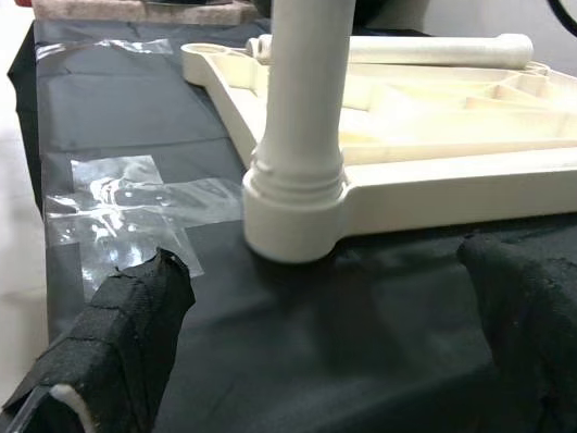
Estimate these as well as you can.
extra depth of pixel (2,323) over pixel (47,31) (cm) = 35.1
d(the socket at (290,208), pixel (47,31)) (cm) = 61.1
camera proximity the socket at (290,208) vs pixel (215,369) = pixel (215,369)
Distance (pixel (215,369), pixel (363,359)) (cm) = 5.7
